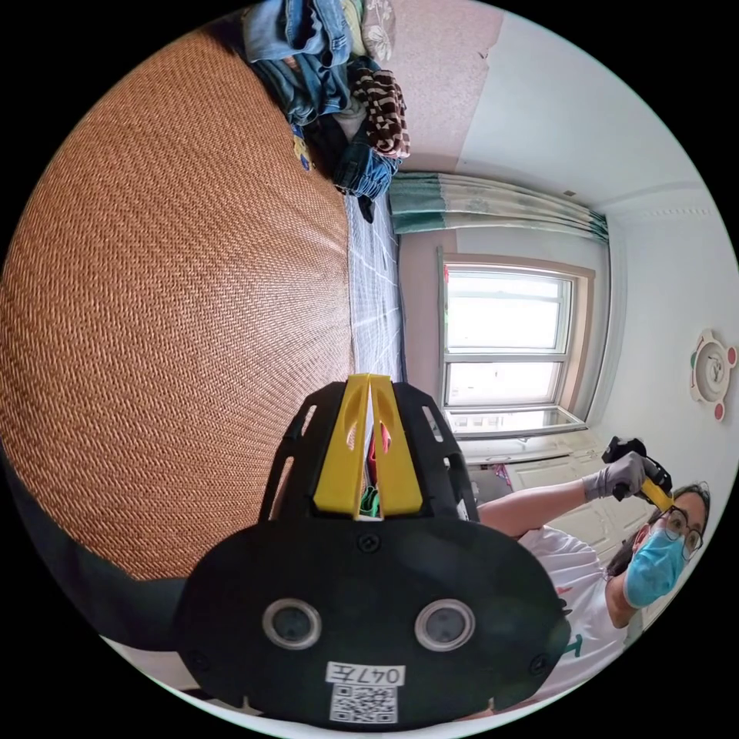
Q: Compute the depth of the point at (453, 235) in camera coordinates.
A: It's about 304.0 cm away.
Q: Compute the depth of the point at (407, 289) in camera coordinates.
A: It's about 361.1 cm away.
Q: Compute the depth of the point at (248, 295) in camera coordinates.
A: It's about 31.8 cm away.
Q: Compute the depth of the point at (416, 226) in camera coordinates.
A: It's about 270.3 cm away.
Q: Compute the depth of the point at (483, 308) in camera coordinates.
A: It's about 368.7 cm away.
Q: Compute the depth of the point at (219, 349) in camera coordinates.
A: It's about 26.5 cm away.
